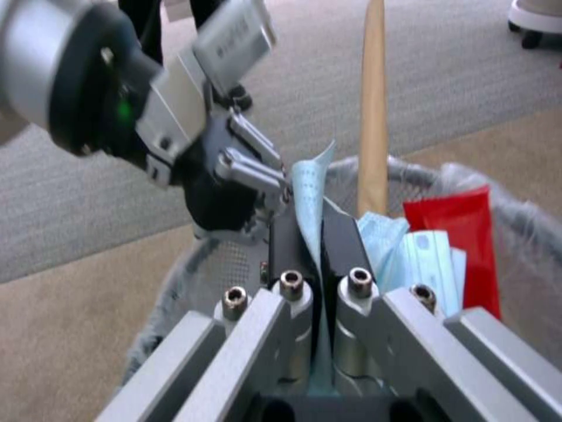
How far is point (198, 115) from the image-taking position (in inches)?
6.34

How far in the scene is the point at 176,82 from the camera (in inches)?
6.19

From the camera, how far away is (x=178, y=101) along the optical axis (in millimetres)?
157

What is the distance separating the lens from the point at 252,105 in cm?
123.5

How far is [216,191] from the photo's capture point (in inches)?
6.33

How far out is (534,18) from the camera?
1.155 m

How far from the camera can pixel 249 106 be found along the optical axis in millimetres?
1220
